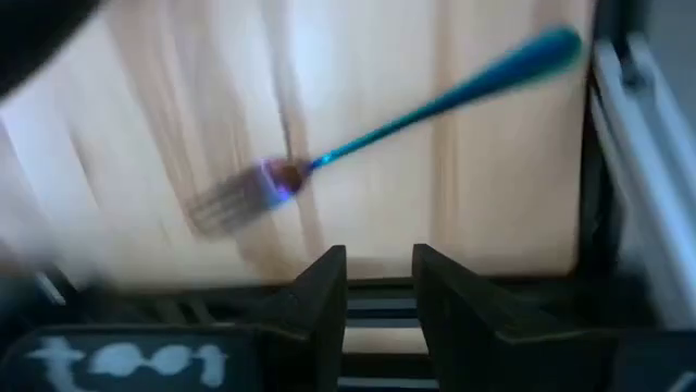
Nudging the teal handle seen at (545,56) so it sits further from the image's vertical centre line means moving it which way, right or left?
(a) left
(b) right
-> (b) right
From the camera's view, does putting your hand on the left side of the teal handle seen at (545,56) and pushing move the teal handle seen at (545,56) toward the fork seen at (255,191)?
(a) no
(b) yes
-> (a) no
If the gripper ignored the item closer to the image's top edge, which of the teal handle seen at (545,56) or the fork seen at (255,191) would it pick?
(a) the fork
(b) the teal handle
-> (a) the fork
